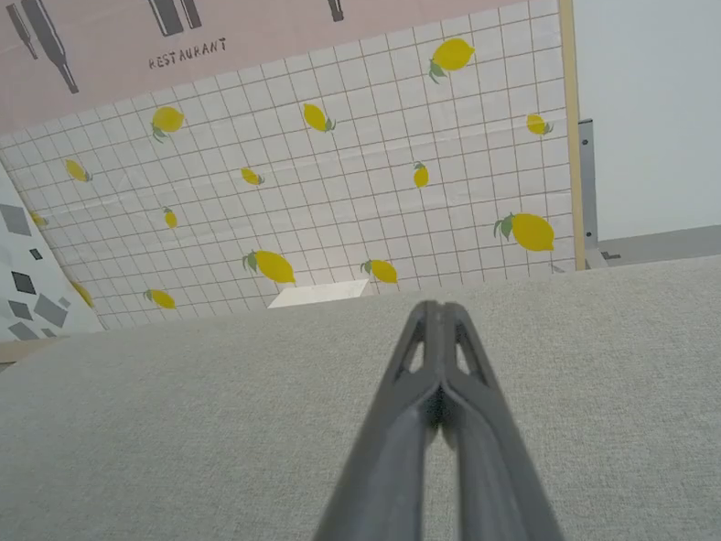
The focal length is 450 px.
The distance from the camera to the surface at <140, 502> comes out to 29.3 cm.
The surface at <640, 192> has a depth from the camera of 94.8 cm.
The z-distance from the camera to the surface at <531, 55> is 74.3 cm.
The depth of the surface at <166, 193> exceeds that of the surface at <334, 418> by 77.5 cm.
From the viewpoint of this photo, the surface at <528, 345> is 31.8 cm away.
